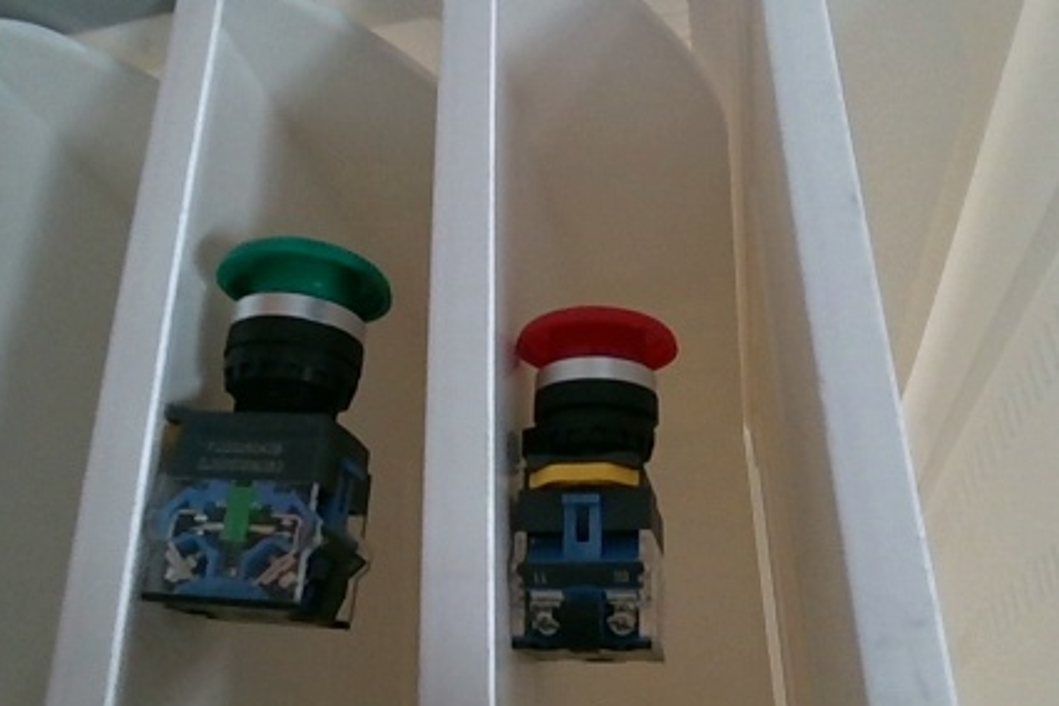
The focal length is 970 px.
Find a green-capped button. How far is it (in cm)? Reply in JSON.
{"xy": [264, 264], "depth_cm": 20.1}
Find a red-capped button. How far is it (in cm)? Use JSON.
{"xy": [607, 331], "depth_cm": 20.5}
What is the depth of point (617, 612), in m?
0.189
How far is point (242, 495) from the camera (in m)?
0.187
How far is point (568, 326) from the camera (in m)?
0.206
